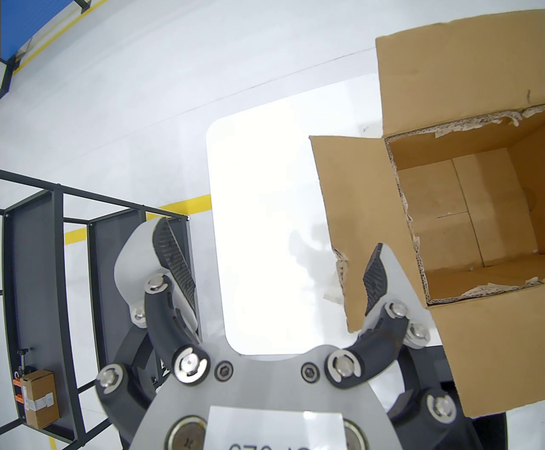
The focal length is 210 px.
In terms of distance from the camera, does the black rack at (42, 277) exceed the point at (266, 99)?

Nope

In terms of distance from the camera, does the point at (53, 236) exceed the point at (473, 251)?

Yep

In terms of distance from the camera, does the point at (228, 310) exceed the point at (423, 24)?

Nope

How far is the point at (89, 218) from where the picture was taken?

Around 147.7 centimeters.

How far into the scene is the point at (196, 135), counting from the camera?

Maybe 129.3 centimeters.

